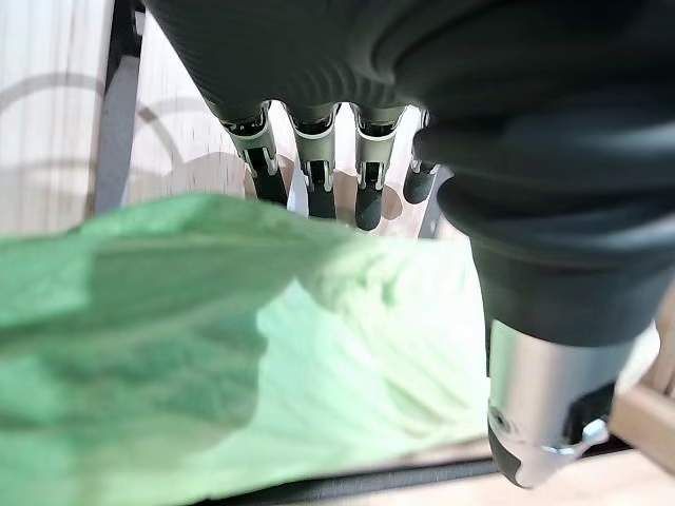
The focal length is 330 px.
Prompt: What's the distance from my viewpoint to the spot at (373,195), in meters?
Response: 0.168 meters.

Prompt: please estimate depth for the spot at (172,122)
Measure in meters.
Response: 0.166 meters.

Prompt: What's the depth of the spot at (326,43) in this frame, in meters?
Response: 0.062 meters.

